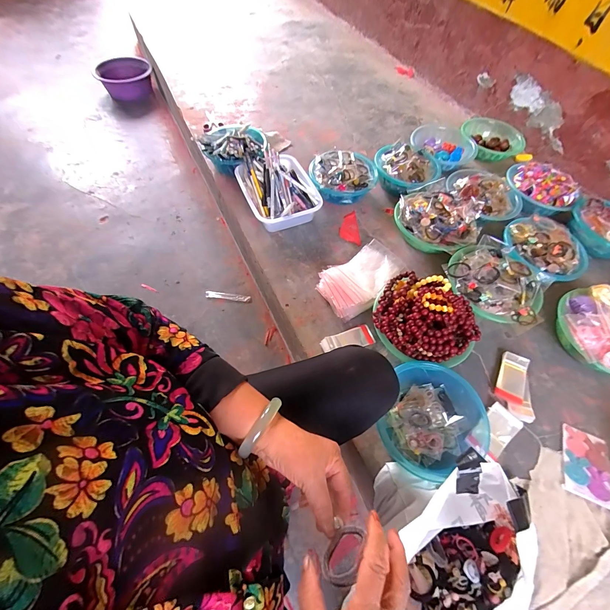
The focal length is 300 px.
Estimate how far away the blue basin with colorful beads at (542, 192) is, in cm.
99.2
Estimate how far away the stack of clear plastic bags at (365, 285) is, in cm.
81.0
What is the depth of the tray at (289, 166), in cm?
94.5
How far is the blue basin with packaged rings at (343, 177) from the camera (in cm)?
99.3
